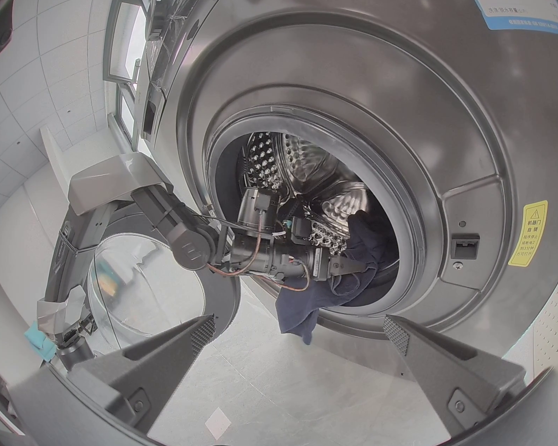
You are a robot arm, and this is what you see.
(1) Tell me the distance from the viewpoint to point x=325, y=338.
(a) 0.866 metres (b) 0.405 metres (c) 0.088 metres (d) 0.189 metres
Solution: (b) 0.405 metres
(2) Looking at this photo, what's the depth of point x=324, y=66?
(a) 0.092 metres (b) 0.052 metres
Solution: (a) 0.092 metres
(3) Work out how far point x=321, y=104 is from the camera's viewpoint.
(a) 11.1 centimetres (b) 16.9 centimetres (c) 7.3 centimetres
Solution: (a) 11.1 centimetres
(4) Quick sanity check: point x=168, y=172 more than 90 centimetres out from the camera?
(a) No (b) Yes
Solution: (a) No
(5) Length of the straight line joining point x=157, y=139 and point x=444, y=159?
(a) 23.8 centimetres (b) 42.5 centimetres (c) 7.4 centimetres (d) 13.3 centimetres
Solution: (b) 42.5 centimetres
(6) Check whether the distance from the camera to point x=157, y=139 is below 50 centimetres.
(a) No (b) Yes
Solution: (b) Yes
